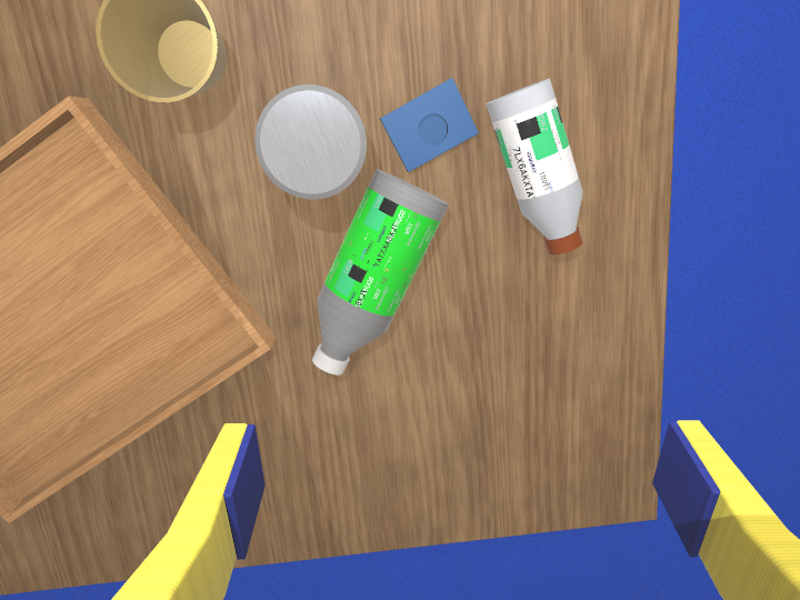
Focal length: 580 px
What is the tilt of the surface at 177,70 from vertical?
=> 90°
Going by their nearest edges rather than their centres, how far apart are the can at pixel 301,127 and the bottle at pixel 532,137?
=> 9.9 centimeters
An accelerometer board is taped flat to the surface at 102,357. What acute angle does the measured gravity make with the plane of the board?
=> 90°
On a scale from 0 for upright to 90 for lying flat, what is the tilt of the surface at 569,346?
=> 90°
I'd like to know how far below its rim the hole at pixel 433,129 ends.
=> 0.7 centimeters
